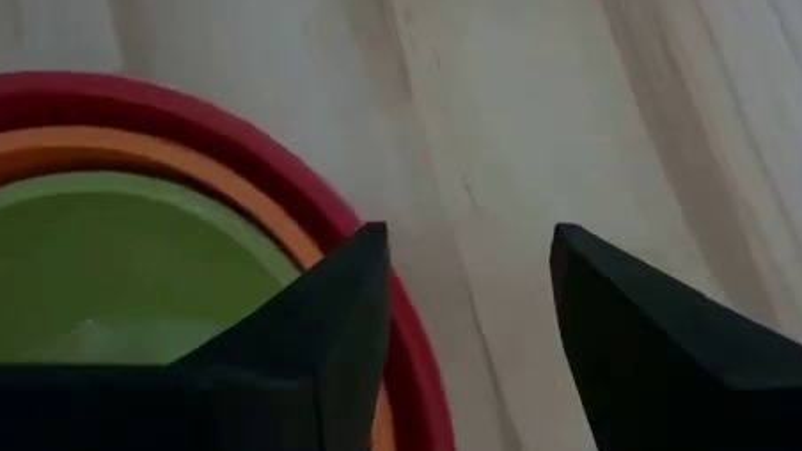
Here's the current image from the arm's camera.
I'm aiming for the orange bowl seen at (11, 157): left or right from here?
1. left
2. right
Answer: 1.
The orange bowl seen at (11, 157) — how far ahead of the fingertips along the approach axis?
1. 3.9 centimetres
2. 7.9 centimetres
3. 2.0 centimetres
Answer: 2.
